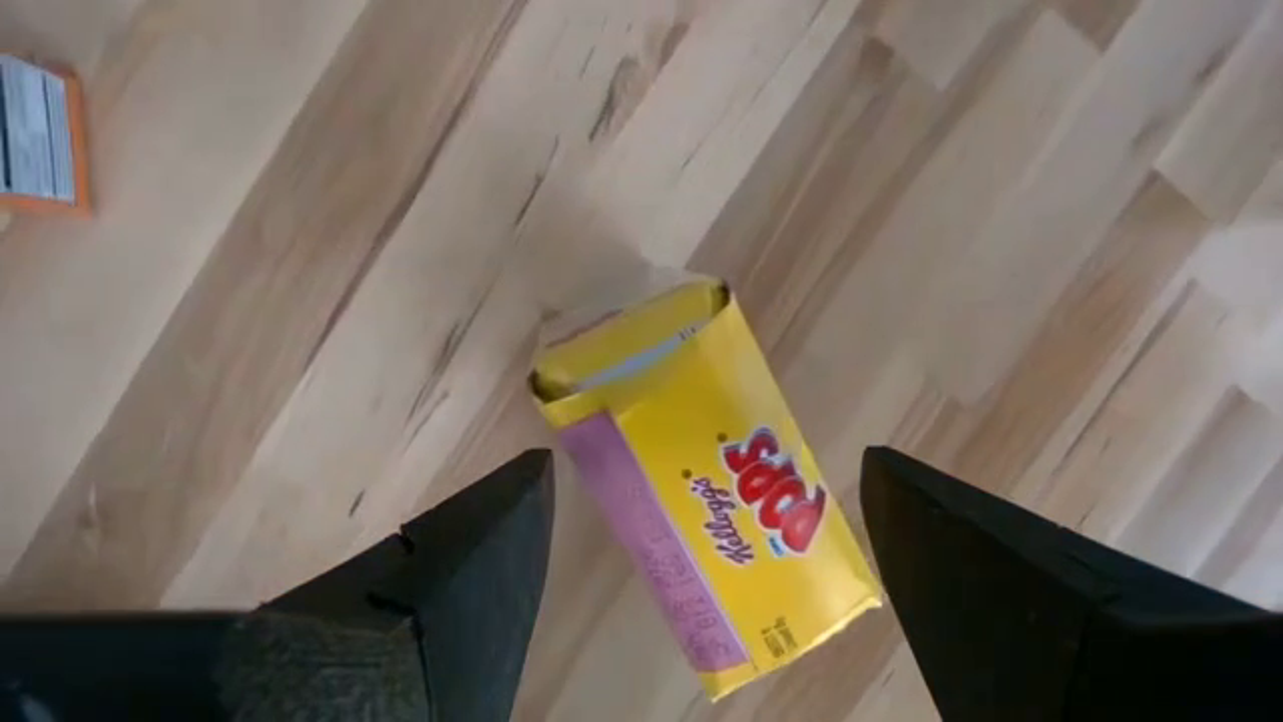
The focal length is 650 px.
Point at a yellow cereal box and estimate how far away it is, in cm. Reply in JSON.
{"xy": [656, 392], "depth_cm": 11.9}
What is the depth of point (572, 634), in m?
0.25
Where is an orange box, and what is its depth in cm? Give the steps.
Location: (43, 91)
Edges: (46, 65), (46, 213)
Span in the image = 213 - 65 = 148 px
Physical span ≈ 4.1 cm
Distance = focal length × physical span / span in the image = 650 × 4.1 / 148 = 18.0 cm
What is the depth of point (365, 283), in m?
0.22
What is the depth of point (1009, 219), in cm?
24.9
